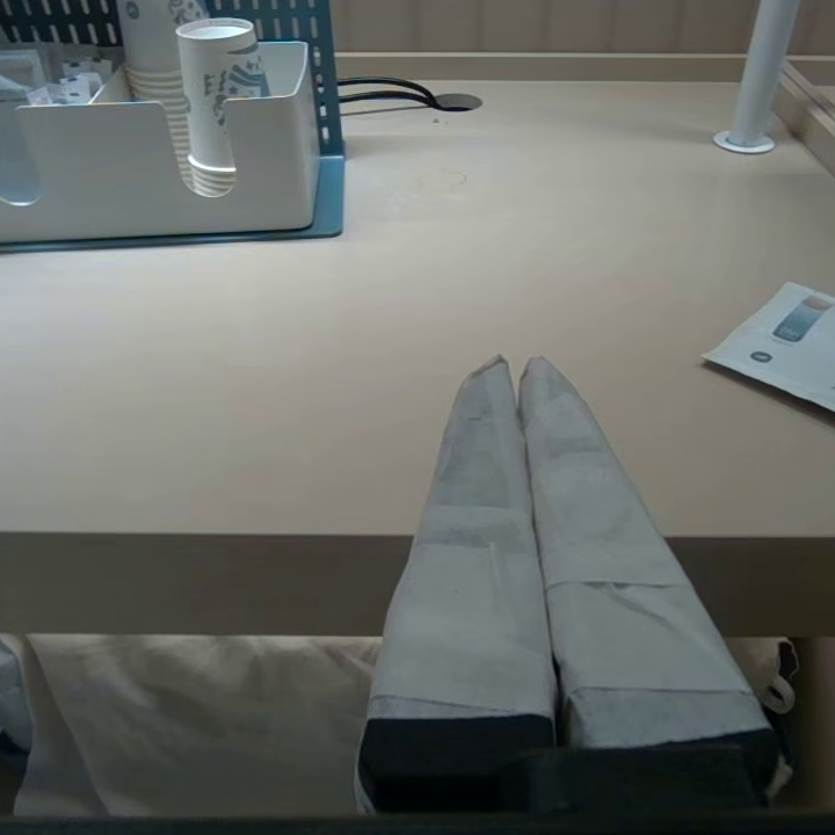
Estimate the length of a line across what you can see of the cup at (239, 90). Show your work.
True size ≈ 5.6 cm
Opposite edges: (186, 97), (269, 87)
Apparent size = √((269 − 186)² + (97 − 87)²) = 84 px
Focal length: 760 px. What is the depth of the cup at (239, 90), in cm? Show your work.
Distance = focal length × true size ÷ apparent size = 760 × 5.6 ÷ 84 = 50.7 cm
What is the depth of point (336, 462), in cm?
39.6
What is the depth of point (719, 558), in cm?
36.7
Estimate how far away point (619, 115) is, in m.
0.78
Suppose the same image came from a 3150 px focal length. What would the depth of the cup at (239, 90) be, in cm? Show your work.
Distance = focal length × true size ÷ apparent size = 3150 × 5.6 ÷ 84 = 210.0 cm
